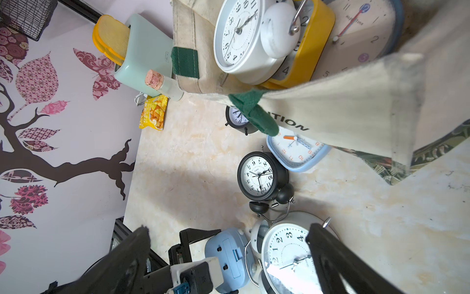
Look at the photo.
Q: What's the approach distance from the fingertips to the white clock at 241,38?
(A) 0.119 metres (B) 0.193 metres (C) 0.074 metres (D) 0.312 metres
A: (B)
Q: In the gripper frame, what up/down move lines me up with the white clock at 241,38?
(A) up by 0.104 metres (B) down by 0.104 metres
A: (A)
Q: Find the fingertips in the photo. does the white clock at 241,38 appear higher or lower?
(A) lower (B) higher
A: (B)
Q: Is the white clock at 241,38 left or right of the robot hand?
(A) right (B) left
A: (A)
